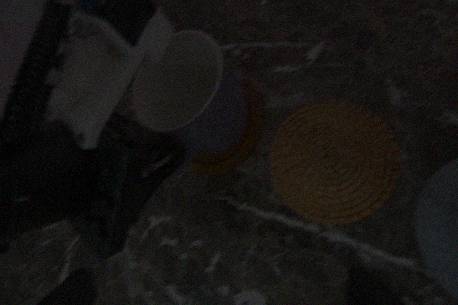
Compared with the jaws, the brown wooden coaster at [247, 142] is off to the right.
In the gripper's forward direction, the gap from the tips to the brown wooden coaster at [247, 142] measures 6.7 in.
